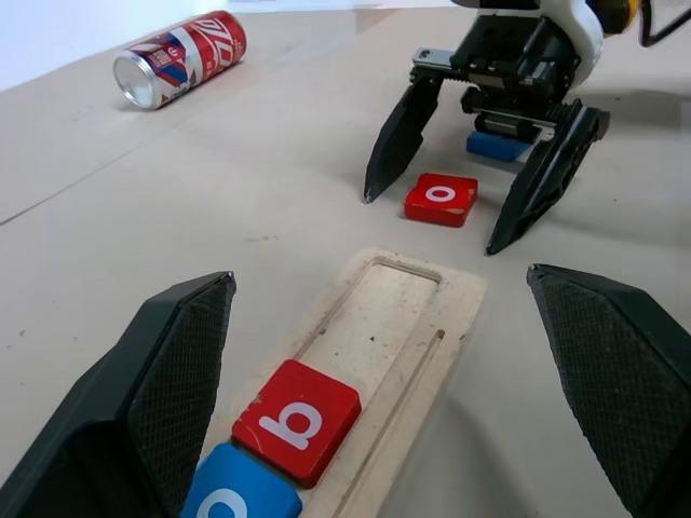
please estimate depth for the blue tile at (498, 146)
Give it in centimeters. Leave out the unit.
24
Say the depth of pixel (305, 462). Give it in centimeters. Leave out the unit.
12
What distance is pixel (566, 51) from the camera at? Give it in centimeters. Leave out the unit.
19
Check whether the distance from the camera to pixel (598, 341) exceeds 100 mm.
no
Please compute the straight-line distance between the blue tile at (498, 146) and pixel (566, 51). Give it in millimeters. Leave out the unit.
59
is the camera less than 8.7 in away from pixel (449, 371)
yes
